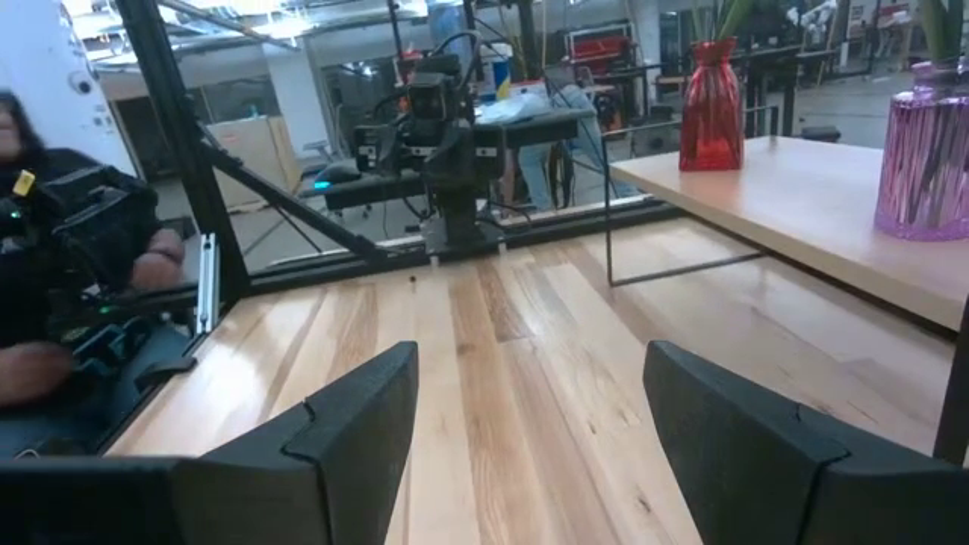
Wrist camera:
**Question:** Which do the jaws come closer to, the purple vase located at (924, 189) or the red vase located at (712, 135)?
**Answer:** The purple vase.

